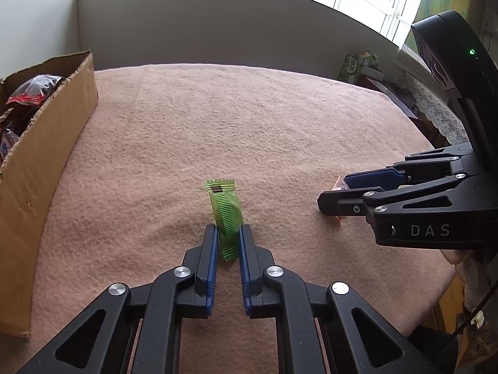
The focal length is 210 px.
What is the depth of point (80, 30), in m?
0.435
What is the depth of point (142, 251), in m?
0.107
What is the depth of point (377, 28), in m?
1.276
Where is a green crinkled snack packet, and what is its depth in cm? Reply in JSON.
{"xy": [225, 212], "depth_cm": 11.7}
